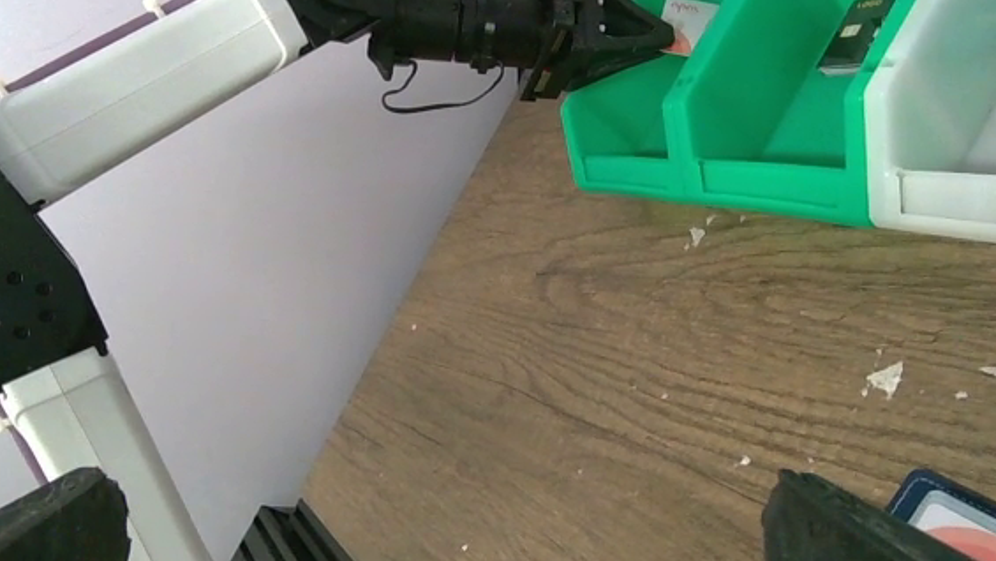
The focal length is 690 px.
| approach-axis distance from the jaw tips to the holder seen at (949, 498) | 0.137 metres |
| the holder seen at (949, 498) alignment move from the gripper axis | 0.201 metres to the right; 0.127 metres down |
